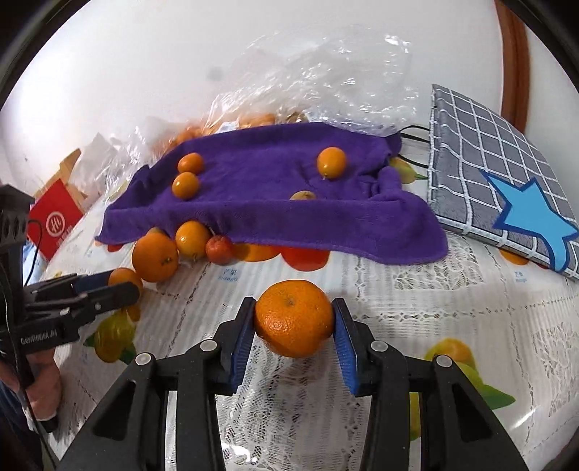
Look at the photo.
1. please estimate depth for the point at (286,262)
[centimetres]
17 cm
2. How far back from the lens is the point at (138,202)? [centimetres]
25 cm
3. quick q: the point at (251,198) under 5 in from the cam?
no
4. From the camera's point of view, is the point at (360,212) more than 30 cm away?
no
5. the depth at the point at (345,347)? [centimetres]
8 cm
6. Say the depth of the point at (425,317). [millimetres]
118 mm
